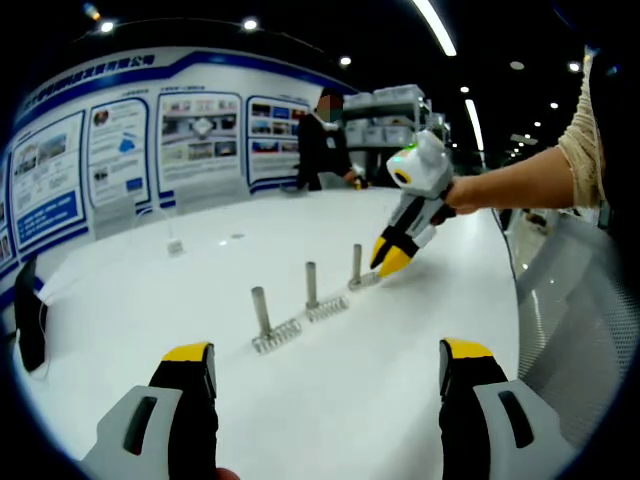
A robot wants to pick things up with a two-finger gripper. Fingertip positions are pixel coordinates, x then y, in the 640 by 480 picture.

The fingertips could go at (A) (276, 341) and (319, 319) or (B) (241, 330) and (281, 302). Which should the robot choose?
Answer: B

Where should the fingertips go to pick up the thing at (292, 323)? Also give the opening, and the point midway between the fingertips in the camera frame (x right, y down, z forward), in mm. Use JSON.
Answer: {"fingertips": [[237, 327], [287, 306]], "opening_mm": 57, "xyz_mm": [-58, 69, 192]}

